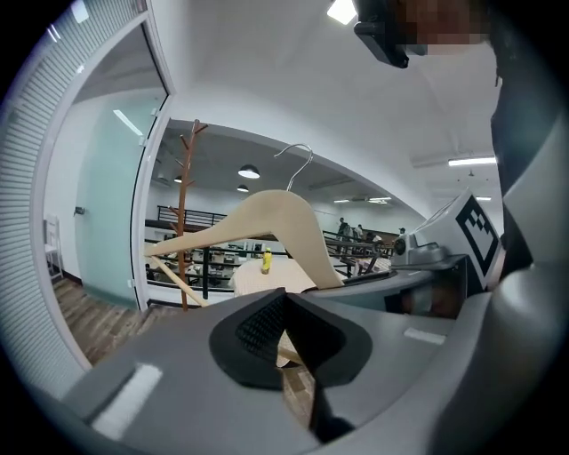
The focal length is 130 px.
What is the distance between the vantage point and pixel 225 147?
4.363 meters

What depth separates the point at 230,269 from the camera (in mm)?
7846

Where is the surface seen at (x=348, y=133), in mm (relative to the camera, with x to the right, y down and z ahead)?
(1135, -1645, 1991)

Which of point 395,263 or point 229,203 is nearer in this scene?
point 395,263

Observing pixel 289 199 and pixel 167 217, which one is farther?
pixel 167 217

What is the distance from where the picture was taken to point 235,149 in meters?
4.543

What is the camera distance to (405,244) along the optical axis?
115 millimetres

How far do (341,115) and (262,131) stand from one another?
1.562m

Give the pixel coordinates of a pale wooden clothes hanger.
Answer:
(267, 218)

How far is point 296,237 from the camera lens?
12.4 centimetres

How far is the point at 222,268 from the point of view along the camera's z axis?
765.7cm

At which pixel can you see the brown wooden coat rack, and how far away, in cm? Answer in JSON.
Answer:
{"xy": [180, 209], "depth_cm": 68.1}

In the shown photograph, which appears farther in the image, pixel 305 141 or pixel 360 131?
pixel 360 131

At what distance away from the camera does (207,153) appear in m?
4.862

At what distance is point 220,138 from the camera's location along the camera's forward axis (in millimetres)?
3793

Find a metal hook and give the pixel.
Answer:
(310, 155)

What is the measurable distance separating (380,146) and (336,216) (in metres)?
5.408

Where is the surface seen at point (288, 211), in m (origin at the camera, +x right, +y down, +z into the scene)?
(0.004, -0.013, 0.127)

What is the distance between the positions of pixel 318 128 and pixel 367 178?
4.264ft

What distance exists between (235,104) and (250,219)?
6.690ft
